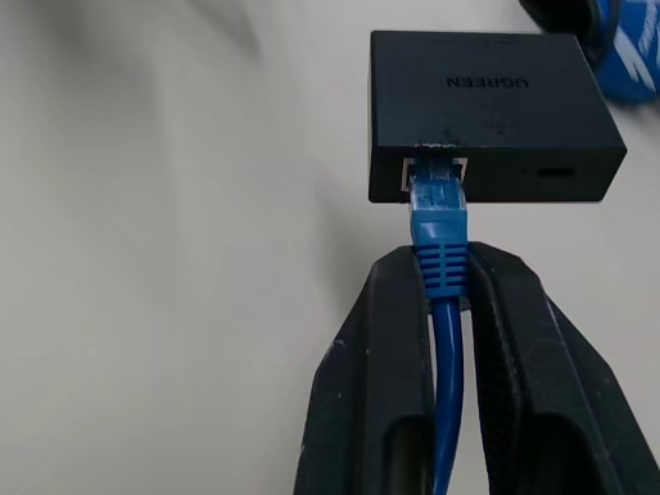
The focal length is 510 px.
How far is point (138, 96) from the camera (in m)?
0.174
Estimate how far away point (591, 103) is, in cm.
11.4
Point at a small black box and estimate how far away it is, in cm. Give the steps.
Position in the image: (509, 103)
Edge pixels: (369, 116), (611, 119)
Span in pixels = √((611 - 369)² + (119 - 116)²) = 242 px
Real span ≈ 5.3 cm
Distance from the camera = focal length × real span / span in pixels = 510 × 5.3 / 242 = 11.2 cm
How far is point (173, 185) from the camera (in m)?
0.160
